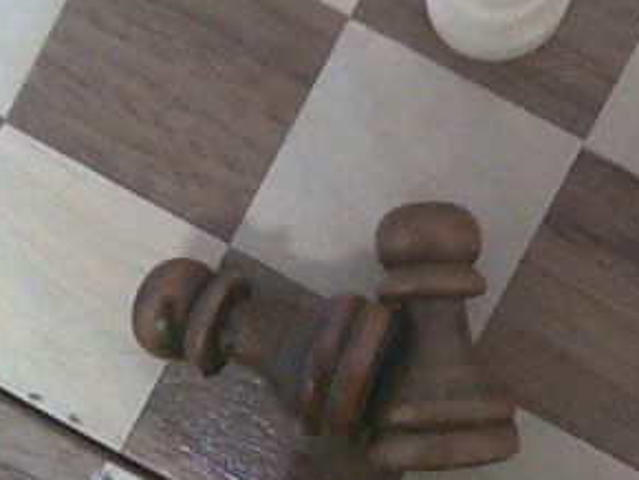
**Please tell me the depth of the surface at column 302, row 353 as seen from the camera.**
It's 8.8 centimetres away.

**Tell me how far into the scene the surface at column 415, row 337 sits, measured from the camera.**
That's 9.0 centimetres.

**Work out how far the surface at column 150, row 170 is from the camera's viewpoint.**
The camera is 10.4 centimetres from the surface at column 150, row 170.

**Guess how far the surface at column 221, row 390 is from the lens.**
It's 10.3 centimetres away.

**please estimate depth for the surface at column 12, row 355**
It's about 10.7 centimetres away.

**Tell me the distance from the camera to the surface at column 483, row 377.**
It's about 8.9 centimetres away.

